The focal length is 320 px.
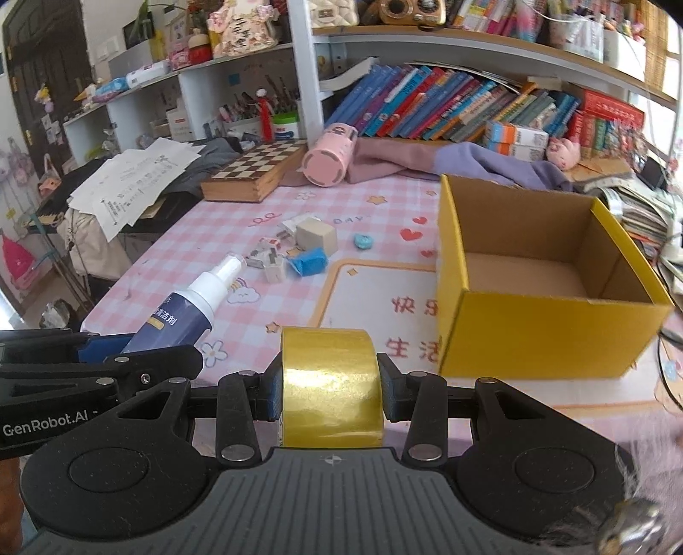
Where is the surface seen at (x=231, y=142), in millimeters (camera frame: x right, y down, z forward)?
(-273, -389, 779)

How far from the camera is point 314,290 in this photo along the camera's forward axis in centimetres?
40.6

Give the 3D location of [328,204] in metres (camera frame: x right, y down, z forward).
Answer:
(-0.006, -0.149, 0.576)

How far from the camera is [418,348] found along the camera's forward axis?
325 mm

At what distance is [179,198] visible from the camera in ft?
2.104

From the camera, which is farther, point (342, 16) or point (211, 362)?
point (342, 16)

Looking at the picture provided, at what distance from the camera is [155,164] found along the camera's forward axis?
731mm

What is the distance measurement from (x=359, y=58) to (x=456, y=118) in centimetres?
36.5

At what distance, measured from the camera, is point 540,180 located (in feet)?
1.891

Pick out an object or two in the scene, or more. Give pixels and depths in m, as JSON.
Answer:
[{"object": "yellow box", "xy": [542, 329], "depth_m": 0.222}, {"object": "gold tape roll", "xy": [331, 387], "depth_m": 0.116}]

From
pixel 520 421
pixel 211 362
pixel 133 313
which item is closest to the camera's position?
pixel 520 421

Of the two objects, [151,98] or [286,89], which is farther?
[151,98]

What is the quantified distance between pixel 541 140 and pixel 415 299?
1.823 feet

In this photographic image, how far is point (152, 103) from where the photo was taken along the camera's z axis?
101.5 centimetres

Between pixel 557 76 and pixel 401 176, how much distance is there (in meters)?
0.560

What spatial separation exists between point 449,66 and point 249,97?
59.9cm

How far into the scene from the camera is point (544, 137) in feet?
1.837

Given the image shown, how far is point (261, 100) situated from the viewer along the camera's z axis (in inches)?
27.36
